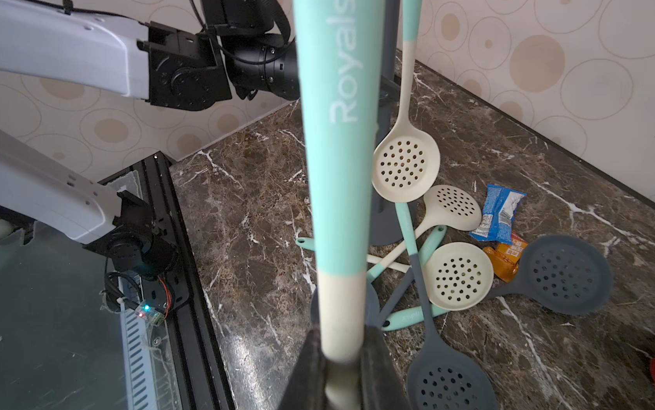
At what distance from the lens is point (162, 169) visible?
657 millimetres

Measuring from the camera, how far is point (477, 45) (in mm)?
577

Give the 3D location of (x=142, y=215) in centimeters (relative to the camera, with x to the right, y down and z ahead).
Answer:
(-29.5, 1.5, 44.1)

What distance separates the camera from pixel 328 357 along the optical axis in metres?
0.082

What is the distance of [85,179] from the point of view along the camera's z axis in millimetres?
372

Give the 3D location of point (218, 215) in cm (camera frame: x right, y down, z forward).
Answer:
(-22.3, 1.9, 55.8)

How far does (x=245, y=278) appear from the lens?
47.5cm

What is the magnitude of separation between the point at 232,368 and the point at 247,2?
44.0 centimetres

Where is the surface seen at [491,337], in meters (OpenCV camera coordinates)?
(0.231, 0.173, 0.362)

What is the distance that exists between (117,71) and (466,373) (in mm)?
502

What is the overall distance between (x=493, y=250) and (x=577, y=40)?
0.377 meters

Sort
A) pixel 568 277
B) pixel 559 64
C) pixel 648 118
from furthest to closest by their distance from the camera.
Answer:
1. pixel 559 64
2. pixel 648 118
3. pixel 568 277

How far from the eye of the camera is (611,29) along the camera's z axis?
37.5 cm

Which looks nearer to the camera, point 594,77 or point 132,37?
point 132,37

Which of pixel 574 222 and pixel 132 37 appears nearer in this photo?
pixel 132 37

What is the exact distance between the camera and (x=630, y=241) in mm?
387

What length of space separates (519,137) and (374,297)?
44.6 cm

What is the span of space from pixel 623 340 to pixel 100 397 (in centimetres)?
73.5

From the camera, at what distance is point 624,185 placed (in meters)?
0.446

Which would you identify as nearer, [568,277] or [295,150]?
[568,277]

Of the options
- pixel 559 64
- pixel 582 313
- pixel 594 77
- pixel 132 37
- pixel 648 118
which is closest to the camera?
pixel 132 37

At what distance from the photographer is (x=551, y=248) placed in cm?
37.7
